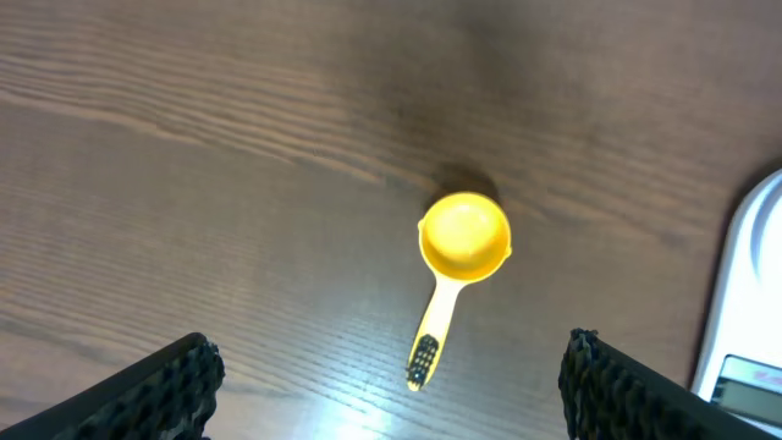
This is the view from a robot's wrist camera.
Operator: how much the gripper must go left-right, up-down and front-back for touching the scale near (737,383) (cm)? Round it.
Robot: The displacement from the fingertips to the scale in the end-effector frame is 24 cm to the right, 15 cm down and 13 cm forward.
